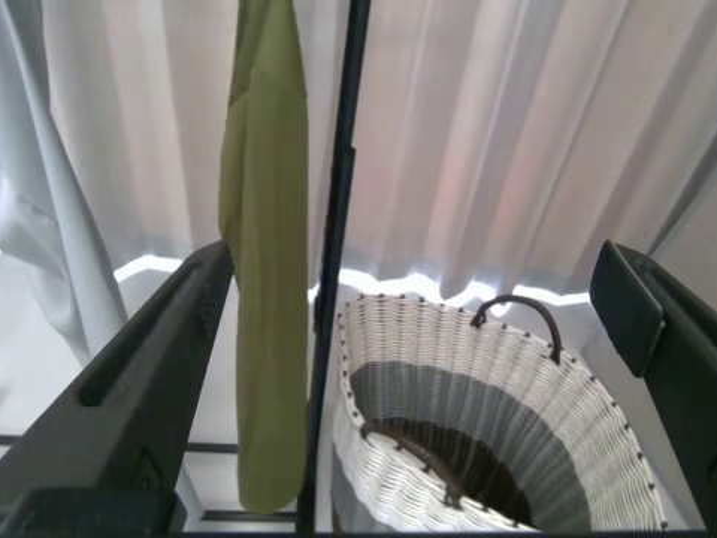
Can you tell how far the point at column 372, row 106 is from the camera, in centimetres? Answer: Maybe 120.4 centimetres.
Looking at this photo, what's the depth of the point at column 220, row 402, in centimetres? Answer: Roughly 113.7 centimetres from the viewpoint.
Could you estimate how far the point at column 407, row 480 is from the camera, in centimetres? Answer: The point at column 407, row 480 sits about 57.5 centimetres away.
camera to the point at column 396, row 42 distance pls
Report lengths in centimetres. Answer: It's about 110.7 centimetres away.
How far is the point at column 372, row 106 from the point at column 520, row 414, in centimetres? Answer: The distance is about 79.8 centimetres.
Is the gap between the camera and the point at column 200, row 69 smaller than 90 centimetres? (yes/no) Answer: No
